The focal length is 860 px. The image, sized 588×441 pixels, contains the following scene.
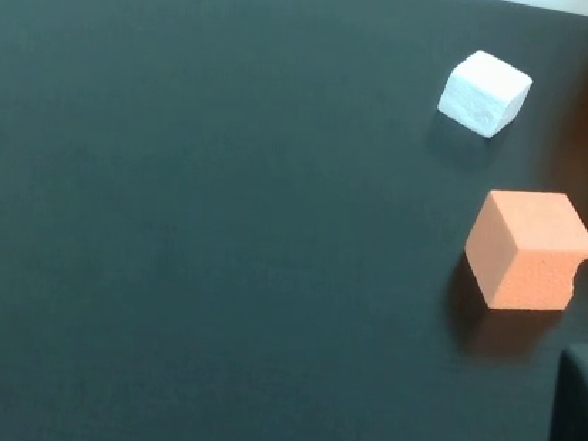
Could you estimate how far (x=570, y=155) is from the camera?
475 mm

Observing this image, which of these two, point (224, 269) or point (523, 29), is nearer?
point (224, 269)

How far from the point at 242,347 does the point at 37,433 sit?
8.0cm

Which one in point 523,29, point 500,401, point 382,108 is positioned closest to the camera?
point 500,401

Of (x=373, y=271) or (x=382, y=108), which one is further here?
(x=382, y=108)

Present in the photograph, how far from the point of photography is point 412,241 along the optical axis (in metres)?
0.394

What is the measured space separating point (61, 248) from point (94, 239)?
14 millimetres

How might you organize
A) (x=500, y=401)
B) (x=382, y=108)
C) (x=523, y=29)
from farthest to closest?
(x=523, y=29) → (x=382, y=108) → (x=500, y=401)

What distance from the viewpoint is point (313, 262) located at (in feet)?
1.219

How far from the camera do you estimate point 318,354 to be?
33.4cm

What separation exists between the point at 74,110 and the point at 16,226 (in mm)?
87

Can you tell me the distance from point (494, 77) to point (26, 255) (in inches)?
10.41

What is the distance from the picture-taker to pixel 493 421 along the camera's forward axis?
32.6 cm

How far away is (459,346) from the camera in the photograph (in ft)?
1.151

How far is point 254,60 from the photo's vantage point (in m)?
0.486

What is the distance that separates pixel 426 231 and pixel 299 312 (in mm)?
86

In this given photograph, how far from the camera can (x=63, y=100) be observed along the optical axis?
1.389 feet

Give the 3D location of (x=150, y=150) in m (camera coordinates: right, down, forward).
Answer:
(-0.068, -0.034, 0.408)

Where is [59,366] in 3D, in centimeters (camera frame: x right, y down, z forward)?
(-8.3, 5.2, 30.8)

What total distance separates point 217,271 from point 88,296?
0.053m

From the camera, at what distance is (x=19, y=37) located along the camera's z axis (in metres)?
0.457

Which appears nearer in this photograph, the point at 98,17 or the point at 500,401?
the point at 500,401

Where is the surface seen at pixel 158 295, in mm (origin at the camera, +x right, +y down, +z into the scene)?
(-53, 30, 340)
